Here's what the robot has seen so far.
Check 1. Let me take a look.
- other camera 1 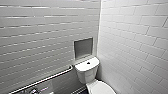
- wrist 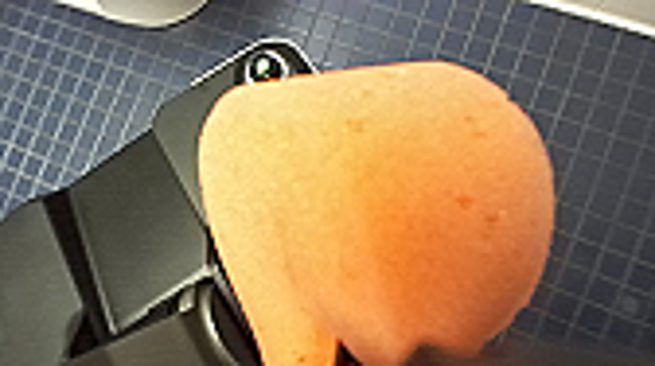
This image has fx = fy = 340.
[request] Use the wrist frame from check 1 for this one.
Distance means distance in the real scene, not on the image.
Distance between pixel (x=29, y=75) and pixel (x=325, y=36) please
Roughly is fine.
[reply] About 27 inches.
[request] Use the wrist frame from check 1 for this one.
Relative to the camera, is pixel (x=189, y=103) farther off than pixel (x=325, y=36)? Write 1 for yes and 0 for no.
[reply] 0
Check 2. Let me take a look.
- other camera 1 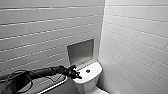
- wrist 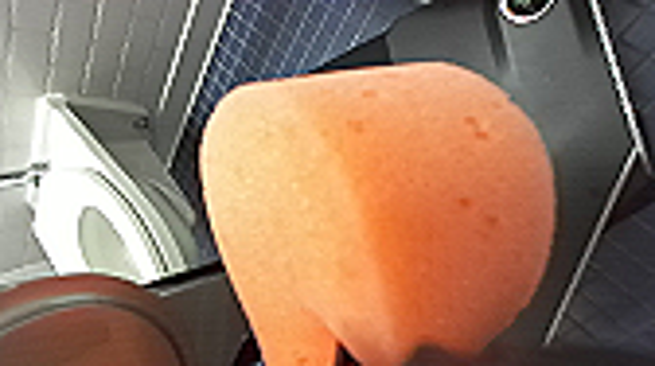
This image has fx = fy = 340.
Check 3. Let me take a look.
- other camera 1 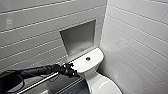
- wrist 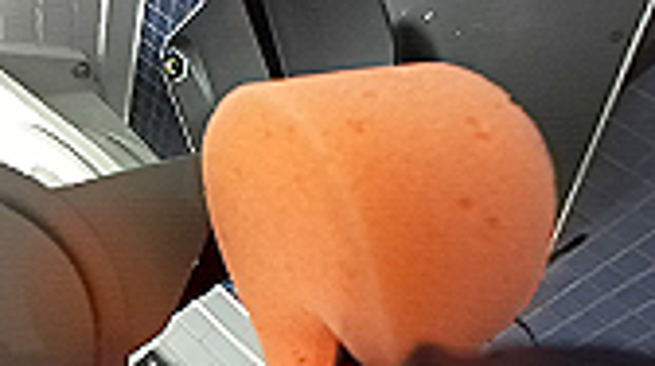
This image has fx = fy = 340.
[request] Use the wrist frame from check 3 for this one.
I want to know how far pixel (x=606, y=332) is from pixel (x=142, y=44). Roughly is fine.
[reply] Looks like 52 inches.
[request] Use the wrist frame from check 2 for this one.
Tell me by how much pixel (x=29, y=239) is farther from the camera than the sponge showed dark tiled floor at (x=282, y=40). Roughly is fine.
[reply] Roughly 7 inches.
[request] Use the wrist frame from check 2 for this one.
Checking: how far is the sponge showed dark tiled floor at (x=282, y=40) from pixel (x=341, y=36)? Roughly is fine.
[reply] Roughly 7 inches.
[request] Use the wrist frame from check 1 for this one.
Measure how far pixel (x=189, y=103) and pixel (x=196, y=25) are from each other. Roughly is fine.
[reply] Estimated: 16 inches.
